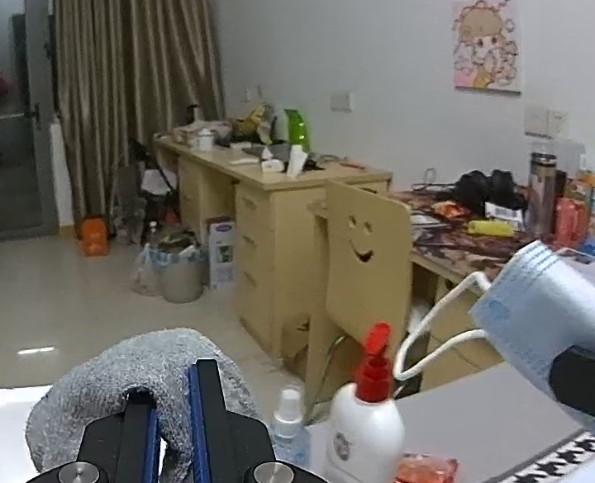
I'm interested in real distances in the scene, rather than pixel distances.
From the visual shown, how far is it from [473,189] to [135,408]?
141.7 centimetres

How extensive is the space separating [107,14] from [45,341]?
239.3cm

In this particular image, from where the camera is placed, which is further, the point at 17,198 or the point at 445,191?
the point at 17,198

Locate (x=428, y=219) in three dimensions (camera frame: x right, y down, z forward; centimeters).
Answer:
(35.9, -5.9, 135.3)

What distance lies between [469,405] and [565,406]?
467 millimetres

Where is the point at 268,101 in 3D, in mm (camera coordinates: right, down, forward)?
(-158, -855, 3037)

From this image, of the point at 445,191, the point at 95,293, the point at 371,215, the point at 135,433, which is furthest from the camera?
the point at 95,293

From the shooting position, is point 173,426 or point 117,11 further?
point 117,11

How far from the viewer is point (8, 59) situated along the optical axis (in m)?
3.090

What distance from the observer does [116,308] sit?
95.87 inches

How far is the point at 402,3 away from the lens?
1822 millimetres

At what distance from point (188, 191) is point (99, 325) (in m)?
0.952

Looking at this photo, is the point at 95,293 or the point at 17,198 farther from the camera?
the point at 17,198

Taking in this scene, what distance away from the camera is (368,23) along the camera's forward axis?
2034 mm

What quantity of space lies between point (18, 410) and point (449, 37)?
174.9 centimetres

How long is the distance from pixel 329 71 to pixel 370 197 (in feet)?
4.494

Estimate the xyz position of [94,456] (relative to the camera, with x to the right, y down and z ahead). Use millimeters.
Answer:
(-35, 39, 81)

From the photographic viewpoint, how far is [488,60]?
1.507 meters

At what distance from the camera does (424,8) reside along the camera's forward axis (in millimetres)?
1723

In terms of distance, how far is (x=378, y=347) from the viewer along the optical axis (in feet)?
1.042

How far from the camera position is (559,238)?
1.200 metres

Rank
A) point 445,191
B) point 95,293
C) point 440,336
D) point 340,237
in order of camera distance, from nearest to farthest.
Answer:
point 440,336 → point 340,237 → point 445,191 → point 95,293

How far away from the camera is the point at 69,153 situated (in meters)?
3.324
